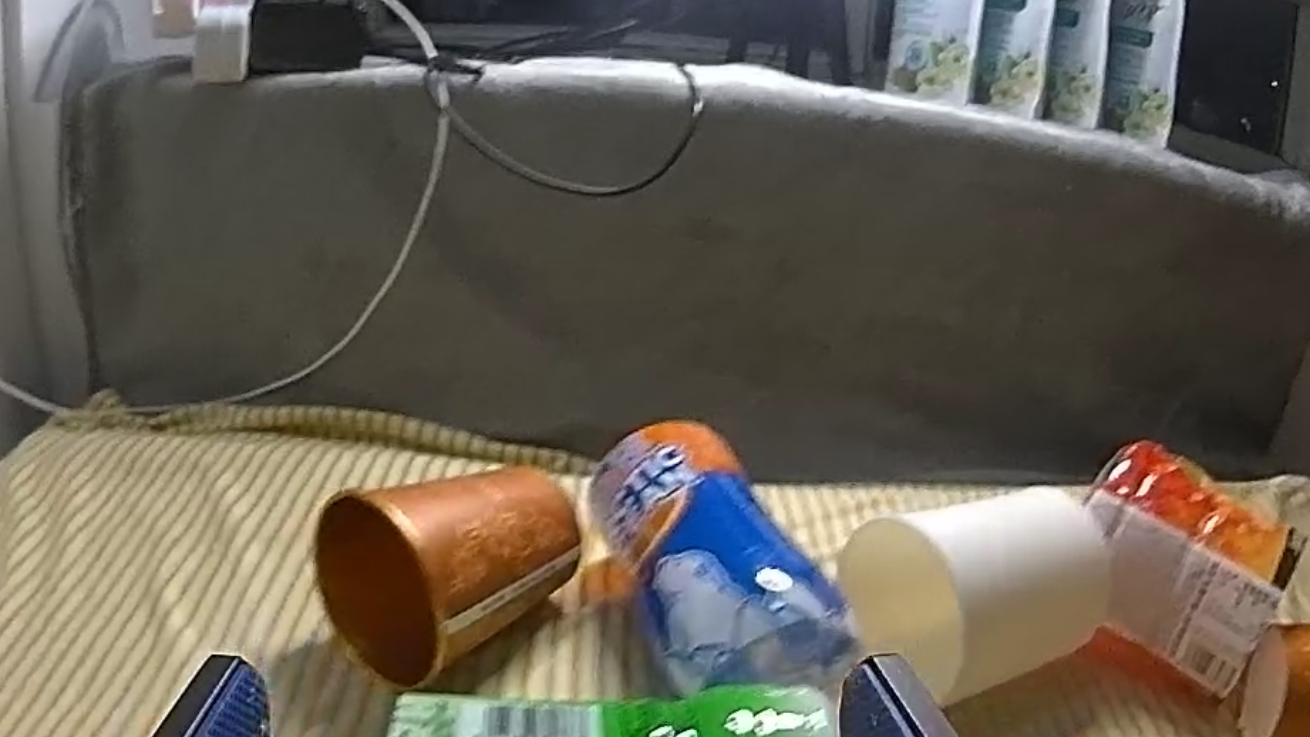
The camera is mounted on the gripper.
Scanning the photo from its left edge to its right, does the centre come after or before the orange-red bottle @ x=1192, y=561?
before
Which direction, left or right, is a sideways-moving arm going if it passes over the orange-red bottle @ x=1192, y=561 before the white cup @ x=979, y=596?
left
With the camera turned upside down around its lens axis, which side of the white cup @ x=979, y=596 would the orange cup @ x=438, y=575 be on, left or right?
right
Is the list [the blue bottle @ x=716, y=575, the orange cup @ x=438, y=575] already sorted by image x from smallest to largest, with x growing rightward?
no
